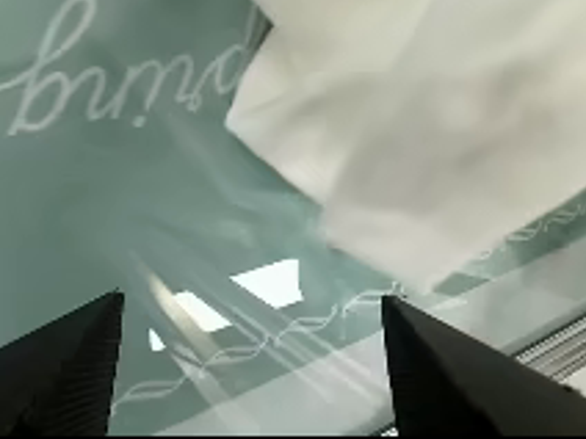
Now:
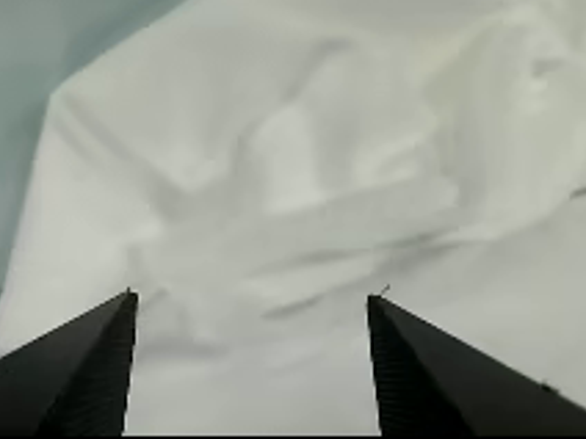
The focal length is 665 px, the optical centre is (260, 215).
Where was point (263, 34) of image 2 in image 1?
out of view
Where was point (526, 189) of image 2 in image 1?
out of view
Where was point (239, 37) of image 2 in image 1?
out of view
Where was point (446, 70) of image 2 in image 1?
out of view
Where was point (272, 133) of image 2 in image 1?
out of view
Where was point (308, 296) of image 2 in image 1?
out of view
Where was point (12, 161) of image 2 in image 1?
out of view
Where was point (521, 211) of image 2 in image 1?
out of view
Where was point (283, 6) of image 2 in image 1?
out of view
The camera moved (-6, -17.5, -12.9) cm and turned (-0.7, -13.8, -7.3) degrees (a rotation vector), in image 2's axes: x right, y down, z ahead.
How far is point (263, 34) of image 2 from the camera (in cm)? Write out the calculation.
Match in image 1: out of view, so can't triangulate
Depth by eye ≈ 23.0 cm
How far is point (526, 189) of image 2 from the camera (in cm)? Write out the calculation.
Match in image 1: out of view, so can't triangulate
Depth by eye ≈ 29.5 cm
